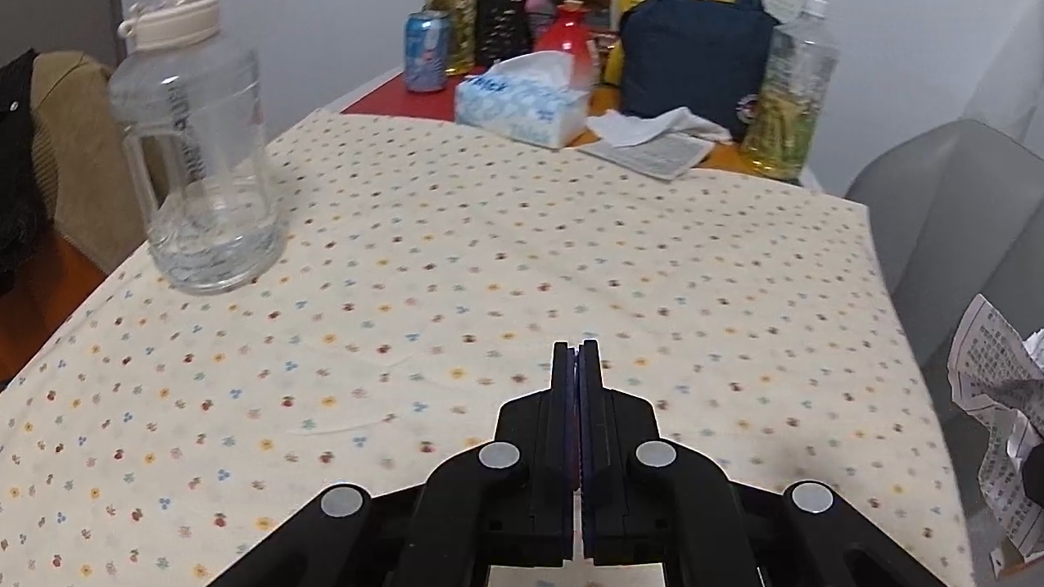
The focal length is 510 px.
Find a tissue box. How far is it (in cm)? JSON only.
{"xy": [520, 106], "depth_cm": 54.9}
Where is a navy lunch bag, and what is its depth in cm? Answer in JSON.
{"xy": [692, 56], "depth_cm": 62.5}
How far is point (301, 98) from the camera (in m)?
1.102
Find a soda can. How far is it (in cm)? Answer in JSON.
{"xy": [426, 49], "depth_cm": 65.4}
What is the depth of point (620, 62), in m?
0.764
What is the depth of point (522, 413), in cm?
9.7
